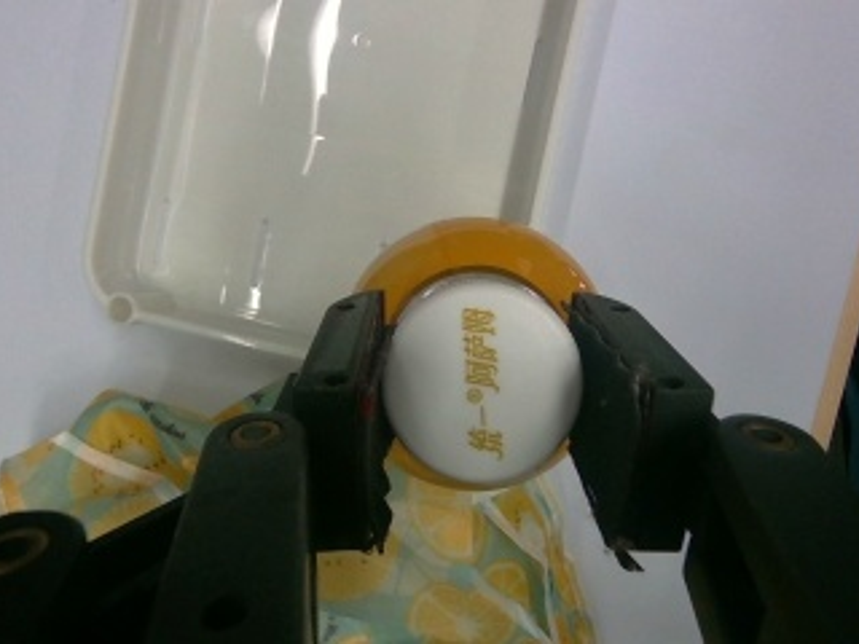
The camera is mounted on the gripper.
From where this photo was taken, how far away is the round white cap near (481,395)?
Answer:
Depth: 3.7 in.
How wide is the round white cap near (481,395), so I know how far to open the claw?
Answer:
About 1.2 in.
